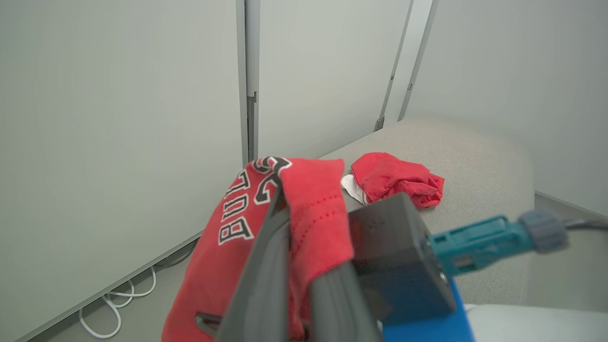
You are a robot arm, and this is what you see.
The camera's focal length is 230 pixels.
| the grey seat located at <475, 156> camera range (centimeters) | 77.2 |
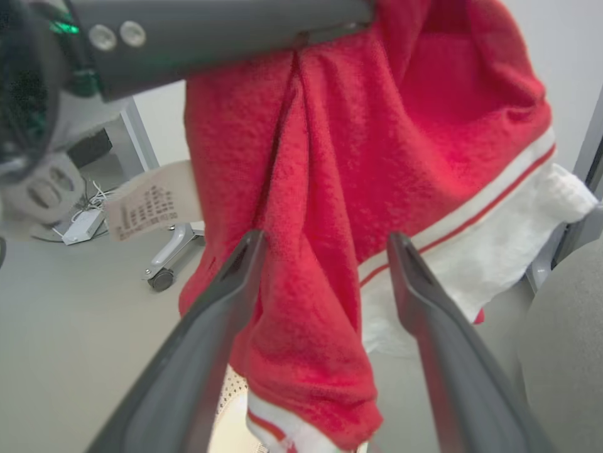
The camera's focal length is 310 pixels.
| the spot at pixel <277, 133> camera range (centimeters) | 10.7 |
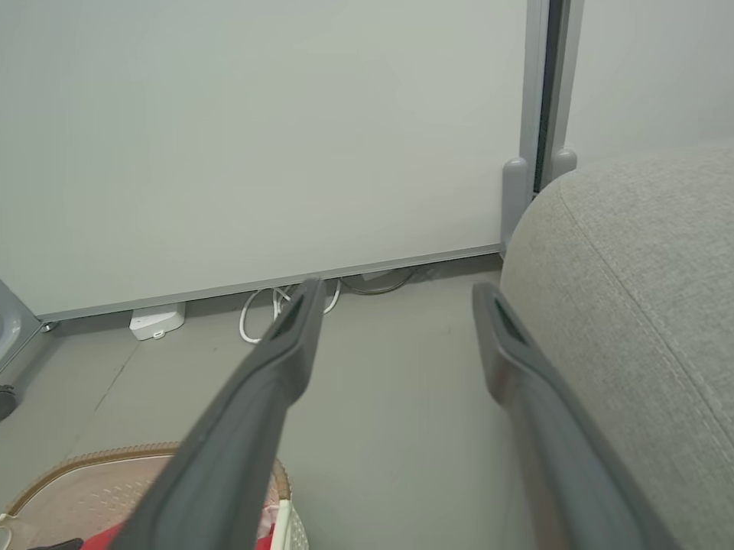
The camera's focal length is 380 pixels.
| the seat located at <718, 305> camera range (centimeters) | 16.3 |
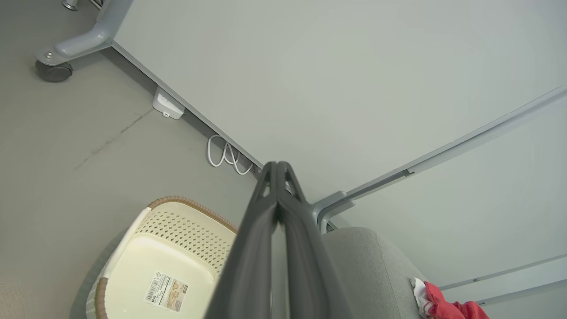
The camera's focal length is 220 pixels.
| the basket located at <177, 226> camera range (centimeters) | 46.4 |
